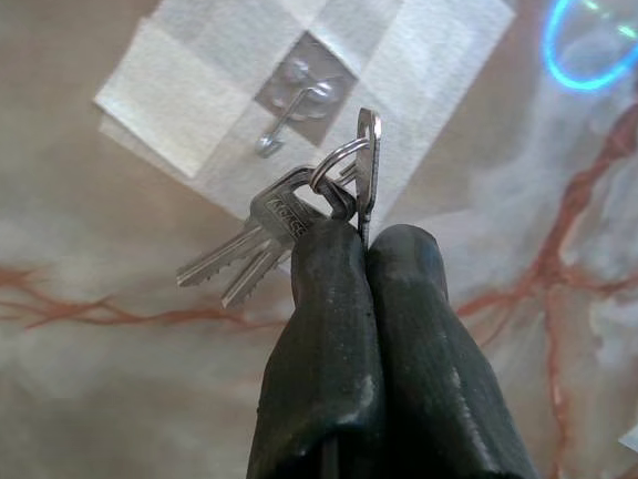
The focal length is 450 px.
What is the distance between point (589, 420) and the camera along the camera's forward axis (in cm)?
24.1

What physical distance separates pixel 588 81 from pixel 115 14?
0.155 m

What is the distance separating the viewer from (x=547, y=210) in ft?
0.577

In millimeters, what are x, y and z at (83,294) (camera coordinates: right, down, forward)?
(-79, 18, 151)

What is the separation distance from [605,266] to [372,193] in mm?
141

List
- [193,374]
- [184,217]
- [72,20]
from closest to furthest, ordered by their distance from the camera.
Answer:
[72,20]
[184,217]
[193,374]

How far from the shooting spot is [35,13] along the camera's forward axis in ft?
0.381

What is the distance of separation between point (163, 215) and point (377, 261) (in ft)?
0.283

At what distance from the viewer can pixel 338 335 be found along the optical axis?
0.204 ft

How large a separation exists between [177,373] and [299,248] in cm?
10.4

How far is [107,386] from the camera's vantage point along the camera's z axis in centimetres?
16.8

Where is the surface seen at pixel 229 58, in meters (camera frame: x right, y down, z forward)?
(-0.026, -0.053, 0.130)

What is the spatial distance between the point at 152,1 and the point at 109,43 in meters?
0.016

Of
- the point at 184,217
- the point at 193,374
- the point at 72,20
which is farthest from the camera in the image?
the point at 193,374

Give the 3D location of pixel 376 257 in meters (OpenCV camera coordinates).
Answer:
(0.011, 0.004, 0.088)

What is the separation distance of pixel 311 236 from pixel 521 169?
10.7 centimetres

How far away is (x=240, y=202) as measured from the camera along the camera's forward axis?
0.487ft

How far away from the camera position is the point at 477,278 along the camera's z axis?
183mm

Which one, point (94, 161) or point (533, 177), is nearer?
point (94, 161)

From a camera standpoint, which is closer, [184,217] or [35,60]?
[35,60]

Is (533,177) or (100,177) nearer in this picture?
(100,177)

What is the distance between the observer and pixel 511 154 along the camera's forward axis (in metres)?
0.162

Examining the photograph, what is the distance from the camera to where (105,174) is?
5.37 inches
